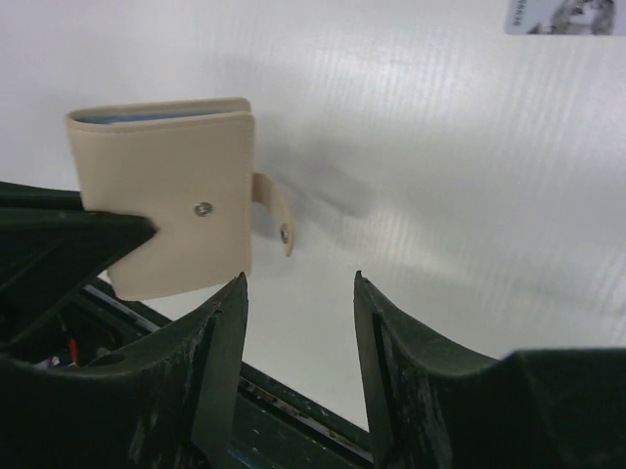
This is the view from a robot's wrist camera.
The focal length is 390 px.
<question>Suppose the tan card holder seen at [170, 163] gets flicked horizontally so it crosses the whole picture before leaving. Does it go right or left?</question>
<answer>Right.</answer>
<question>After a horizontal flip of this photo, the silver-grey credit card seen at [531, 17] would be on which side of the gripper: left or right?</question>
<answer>Left.</answer>
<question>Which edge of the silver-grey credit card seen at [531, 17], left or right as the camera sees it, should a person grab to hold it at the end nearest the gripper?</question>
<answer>Left.</answer>
